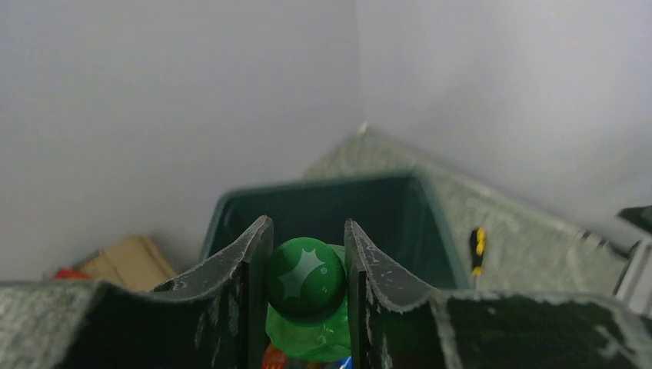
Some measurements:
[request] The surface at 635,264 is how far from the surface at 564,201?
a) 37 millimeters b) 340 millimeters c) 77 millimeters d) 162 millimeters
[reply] d
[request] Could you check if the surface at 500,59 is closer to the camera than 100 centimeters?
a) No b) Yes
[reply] b
